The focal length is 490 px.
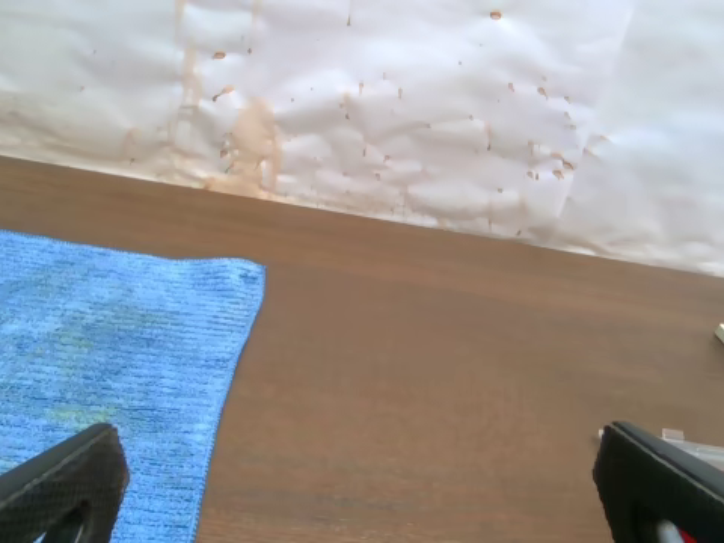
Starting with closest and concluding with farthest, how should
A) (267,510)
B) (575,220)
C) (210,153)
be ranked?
(267,510)
(210,153)
(575,220)

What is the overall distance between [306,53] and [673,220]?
1.626ft

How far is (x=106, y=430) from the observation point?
9.3 cm

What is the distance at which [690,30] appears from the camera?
0.528 metres

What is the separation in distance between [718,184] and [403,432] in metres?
0.539

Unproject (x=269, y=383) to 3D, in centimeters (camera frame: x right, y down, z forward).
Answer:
(-6.4, 7.8, 33.7)

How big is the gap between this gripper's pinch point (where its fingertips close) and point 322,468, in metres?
0.207

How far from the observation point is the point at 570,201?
0.610m

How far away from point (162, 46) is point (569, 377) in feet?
1.747

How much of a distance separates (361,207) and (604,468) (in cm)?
53.8

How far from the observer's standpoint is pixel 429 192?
0.605m

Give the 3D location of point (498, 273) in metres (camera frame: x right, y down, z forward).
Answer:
(0.151, 0.003, 0.544)

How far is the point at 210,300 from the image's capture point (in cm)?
40.0

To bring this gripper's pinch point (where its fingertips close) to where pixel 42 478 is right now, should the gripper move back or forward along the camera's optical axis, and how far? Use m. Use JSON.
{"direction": "back", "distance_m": 0.022}

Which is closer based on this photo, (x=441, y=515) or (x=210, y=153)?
(x=441, y=515)

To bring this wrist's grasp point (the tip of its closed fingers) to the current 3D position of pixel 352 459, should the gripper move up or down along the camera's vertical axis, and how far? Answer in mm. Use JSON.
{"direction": "down", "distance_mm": 78}

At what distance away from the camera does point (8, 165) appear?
1.831 feet

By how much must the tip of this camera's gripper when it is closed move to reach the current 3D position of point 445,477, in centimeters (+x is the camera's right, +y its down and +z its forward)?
(5.3, 9.0, 20.3)

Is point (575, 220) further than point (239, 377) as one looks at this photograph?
Yes

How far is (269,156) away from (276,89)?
77mm

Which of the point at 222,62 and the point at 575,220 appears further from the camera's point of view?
the point at 575,220

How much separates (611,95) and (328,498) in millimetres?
525

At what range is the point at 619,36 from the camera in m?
0.529

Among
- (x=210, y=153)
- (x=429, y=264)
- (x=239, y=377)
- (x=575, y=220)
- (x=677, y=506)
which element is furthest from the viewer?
(x=575, y=220)

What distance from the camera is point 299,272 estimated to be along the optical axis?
47.0 cm

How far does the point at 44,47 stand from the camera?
0.534m

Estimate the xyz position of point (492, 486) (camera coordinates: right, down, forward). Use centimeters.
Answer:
(8.0, 13.2, 30.0)
